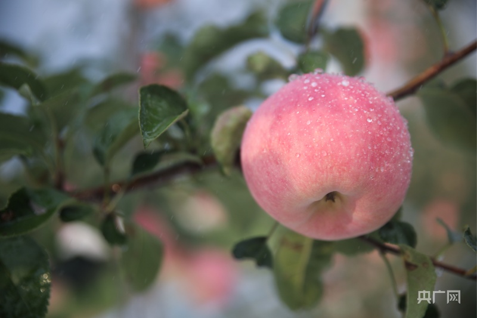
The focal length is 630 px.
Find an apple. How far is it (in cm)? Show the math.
Location: (327, 157)
Opposite edges: (248, 121), (406, 190)
Apparent span = sqrt((406 - 248)^2 + (190 - 121)^2) = 172 px
Actual span ≈ 8.1 cm
Depth = focal length * actual span / apparent span = 630 * 8.1 / 172 = 29.7 cm
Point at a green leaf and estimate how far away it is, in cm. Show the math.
Location: (220, 41)
Opposite edges: (183, 61), (266, 18)
Apparent span = sqrt((266 - 183)^2 + (61 - 18)^2) = 93 px
Actual span ≈ 6.7 cm
Depth = focal length * actual span / apparent span = 630 * 6.7 / 93 = 45.4 cm
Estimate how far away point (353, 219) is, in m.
0.308
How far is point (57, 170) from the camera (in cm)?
39.6
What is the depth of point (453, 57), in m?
0.343
